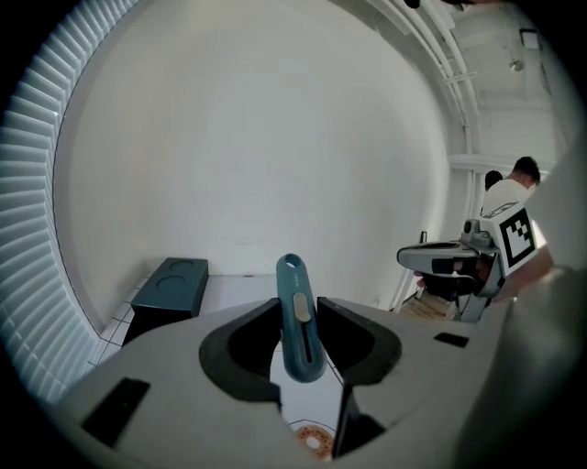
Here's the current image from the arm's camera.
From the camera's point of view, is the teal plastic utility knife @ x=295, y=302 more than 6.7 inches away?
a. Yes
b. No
b
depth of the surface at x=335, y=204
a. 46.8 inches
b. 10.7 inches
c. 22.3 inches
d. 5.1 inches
c
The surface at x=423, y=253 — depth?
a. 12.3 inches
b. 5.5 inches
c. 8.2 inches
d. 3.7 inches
b
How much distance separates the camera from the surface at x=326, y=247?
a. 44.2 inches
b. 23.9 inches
b
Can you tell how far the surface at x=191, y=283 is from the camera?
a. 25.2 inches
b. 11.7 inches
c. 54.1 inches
b
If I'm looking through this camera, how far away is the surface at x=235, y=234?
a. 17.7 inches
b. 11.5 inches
a
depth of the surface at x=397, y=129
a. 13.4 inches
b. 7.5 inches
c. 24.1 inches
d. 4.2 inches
c
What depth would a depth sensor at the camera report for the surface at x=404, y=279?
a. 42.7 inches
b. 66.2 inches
a
